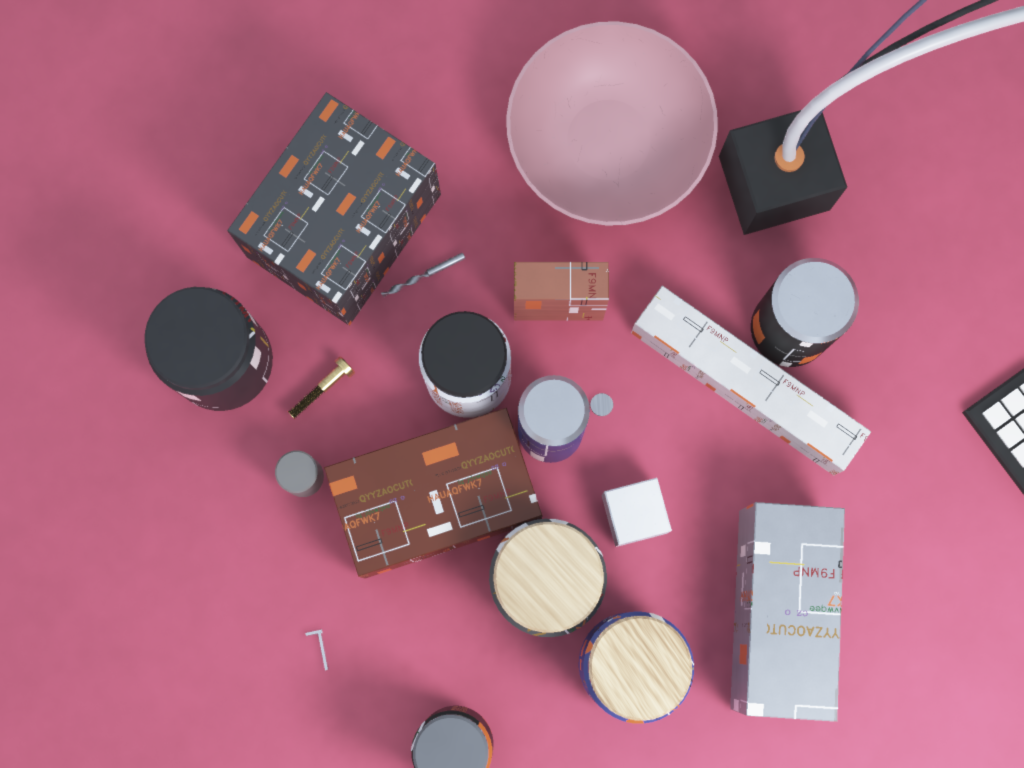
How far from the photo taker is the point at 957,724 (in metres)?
1.301

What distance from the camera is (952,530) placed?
1.323 meters

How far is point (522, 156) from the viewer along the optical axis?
4.376 feet

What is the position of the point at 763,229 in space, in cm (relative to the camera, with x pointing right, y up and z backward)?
(21.0, 12.9, -135.8)

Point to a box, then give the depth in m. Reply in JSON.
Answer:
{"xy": [433, 493], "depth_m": 1.272}

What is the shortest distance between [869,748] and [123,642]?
1.983 feet

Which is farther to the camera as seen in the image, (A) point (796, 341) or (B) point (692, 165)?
(B) point (692, 165)

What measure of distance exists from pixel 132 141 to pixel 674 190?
0.458 meters

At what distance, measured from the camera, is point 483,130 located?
1.374 m

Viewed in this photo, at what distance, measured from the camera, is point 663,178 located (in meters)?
1.354

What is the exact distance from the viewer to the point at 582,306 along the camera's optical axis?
1.289 m

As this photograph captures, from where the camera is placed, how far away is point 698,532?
1324 mm

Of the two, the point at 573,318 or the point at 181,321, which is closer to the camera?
the point at 181,321

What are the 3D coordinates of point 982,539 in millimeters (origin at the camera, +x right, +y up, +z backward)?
(382, -126, -1322)

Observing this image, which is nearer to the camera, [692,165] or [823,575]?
[823,575]

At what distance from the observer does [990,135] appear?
1.372 metres

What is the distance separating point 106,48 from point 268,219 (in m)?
0.252

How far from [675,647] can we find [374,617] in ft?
0.862
